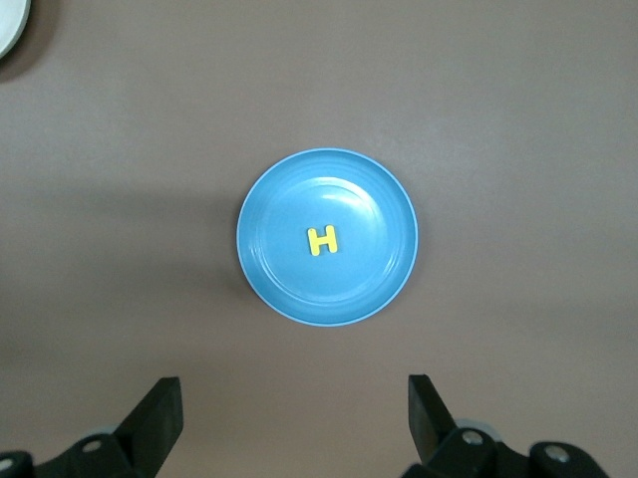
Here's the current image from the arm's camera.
### The blue plate located at (279, 280) right of the gripper? Write 1 for yes and 0 for no.
0

### Looking down the gripper's axis, how far ahead of the tips is the blue plate located at (279, 280)?
28.2 cm

